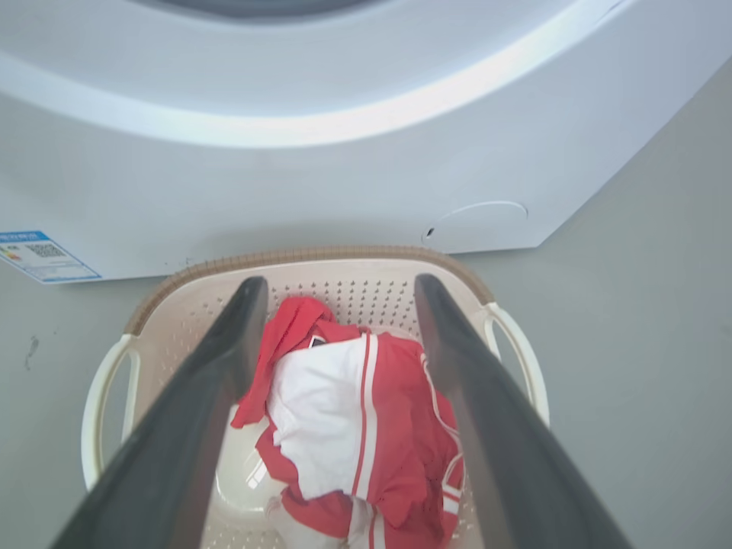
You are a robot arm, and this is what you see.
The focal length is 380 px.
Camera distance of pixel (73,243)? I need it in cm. 34.9 centimetres
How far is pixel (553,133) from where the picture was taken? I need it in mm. 296 millimetres
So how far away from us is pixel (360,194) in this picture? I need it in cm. 33.5 centimetres
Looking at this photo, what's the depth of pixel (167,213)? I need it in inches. 12.8 inches
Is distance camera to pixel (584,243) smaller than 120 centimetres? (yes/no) yes
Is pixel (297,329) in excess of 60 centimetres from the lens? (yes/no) no
